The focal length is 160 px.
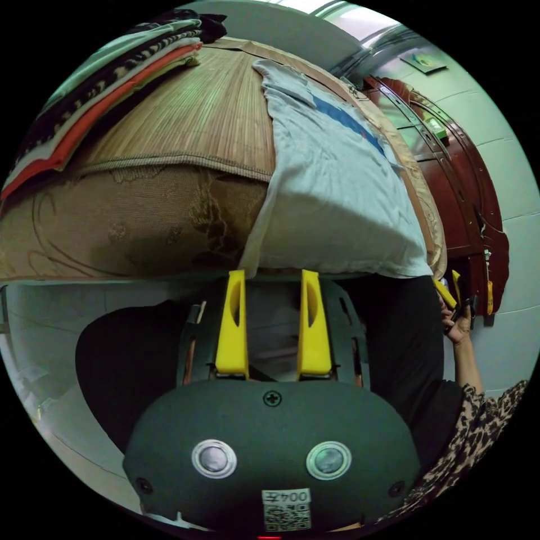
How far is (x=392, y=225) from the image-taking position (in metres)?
0.310

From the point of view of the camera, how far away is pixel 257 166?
0.165 metres

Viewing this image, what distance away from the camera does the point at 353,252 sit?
0.315 meters

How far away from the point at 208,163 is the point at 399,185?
27.87 inches

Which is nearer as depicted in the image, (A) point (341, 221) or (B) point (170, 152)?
(B) point (170, 152)

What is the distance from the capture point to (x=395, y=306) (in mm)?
429

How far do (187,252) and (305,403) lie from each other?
226mm

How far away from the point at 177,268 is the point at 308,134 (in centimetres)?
33.8

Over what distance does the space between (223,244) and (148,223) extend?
0.343 feet

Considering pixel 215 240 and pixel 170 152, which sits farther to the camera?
pixel 215 240

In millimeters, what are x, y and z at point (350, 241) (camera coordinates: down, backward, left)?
(-64, -285, -151)

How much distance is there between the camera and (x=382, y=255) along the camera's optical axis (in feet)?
1.185

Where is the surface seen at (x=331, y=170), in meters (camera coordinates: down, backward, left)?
(-0.181, -0.230, -0.101)

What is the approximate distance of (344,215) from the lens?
0.773ft

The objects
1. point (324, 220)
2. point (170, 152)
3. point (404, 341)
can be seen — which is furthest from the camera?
point (404, 341)

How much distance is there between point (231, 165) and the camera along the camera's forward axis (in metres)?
0.148

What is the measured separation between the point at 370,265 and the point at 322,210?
26.0cm

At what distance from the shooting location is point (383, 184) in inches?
13.79

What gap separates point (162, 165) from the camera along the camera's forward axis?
0.117 m

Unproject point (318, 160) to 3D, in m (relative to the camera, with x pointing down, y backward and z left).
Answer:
(-0.192, -0.220, -0.077)

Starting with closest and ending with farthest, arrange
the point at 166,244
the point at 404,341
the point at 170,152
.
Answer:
the point at 170,152 → the point at 166,244 → the point at 404,341

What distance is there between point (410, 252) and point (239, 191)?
21.91 inches

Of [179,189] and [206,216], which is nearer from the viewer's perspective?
[179,189]
